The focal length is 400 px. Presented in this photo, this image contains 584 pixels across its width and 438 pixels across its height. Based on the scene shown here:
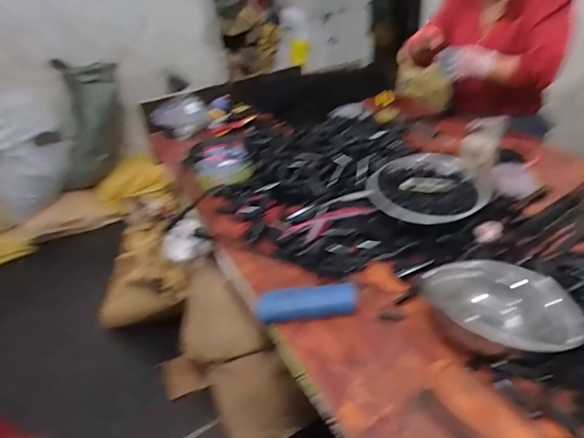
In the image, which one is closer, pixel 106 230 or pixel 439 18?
pixel 439 18

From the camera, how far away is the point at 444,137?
1178mm

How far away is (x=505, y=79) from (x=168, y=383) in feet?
4.858

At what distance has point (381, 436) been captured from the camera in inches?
20.28

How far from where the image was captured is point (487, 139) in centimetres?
83.6

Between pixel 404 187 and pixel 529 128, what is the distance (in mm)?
898

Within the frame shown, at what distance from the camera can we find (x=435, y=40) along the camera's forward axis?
1.243 metres

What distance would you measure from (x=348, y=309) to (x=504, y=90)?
96.3cm

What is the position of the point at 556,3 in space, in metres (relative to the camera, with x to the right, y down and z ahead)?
(0.785, -0.638, 1.169)

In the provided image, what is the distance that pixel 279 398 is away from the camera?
1143 millimetres

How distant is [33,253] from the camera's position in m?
2.190

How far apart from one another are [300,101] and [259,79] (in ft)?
0.709

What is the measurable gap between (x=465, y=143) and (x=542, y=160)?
31.8 centimetres

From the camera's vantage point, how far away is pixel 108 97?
2.296m

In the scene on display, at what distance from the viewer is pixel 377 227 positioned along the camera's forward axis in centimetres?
81.3

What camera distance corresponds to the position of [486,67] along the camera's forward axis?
1.200 m

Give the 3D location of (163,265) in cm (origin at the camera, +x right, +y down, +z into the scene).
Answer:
(-38.1, 14.0, 122.2)

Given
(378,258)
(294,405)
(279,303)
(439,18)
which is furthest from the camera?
(439,18)

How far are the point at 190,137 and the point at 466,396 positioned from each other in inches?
45.09

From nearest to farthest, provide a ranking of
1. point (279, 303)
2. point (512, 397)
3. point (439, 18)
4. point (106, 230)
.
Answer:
1. point (512, 397)
2. point (279, 303)
3. point (439, 18)
4. point (106, 230)

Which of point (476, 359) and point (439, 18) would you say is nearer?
point (476, 359)

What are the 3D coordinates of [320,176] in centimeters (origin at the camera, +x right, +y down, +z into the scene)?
(7.1, -10.2, 97.2)

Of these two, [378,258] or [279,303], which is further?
[378,258]
